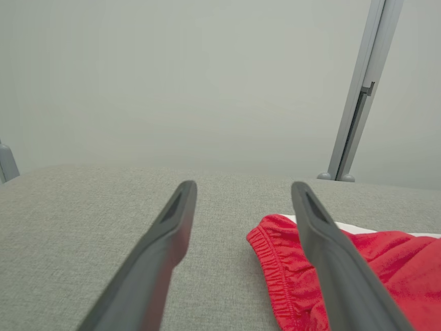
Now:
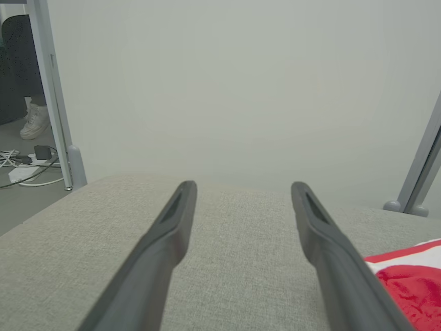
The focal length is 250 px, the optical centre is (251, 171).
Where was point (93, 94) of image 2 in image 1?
[18, 87]
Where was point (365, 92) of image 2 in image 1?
[289, 73]
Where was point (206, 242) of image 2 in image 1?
[130, 215]
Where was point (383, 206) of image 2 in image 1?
[316, 177]
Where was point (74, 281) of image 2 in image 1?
out of view
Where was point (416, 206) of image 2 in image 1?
[344, 176]
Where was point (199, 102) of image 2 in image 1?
[133, 89]
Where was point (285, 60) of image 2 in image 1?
[213, 45]
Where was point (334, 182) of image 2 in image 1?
[272, 160]
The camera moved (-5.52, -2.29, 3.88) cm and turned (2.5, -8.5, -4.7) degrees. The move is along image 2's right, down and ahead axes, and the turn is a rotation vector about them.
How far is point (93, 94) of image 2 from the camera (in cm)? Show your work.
In image 1: (18, 87)
Lens distortion: too large to triangulate
Estimated depth: about 70.6 cm
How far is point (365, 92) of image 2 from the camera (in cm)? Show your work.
In image 1: (289, 73)
Lens distortion: small
With the camera's turn undone = (289, 73) rotated by (-2.5, 8.5, 4.7) degrees = (335, 87)
Shift in x = 335 - 365 = -30 px
Pixels from centre = 335 - 251 = 84 px
Depth = (focal length * move right - pixels from centre * move ahead) / shift = (250 * (-5.52) - 84 * 3.88) / (-30) = (-1380 - 325.92) / (-30) = -1705.92 / (-30) = 56.9 cm
